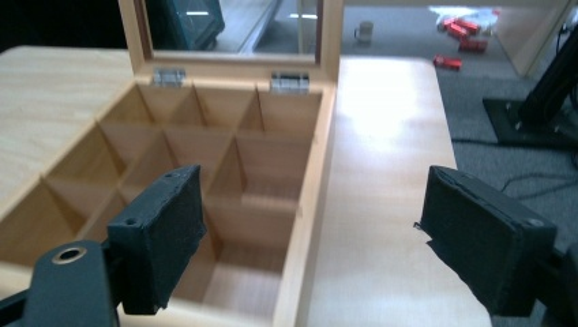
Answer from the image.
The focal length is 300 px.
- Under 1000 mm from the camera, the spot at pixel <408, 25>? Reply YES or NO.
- NO
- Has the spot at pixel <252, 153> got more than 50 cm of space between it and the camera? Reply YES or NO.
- NO
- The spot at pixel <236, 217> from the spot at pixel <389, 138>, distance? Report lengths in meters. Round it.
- approximately 0.21 m
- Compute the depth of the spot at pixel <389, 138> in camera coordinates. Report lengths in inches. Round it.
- approximately 13 in
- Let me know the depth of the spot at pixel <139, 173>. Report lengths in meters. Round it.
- approximately 0.24 m
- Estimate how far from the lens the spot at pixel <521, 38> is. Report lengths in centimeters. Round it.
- approximately 156 cm
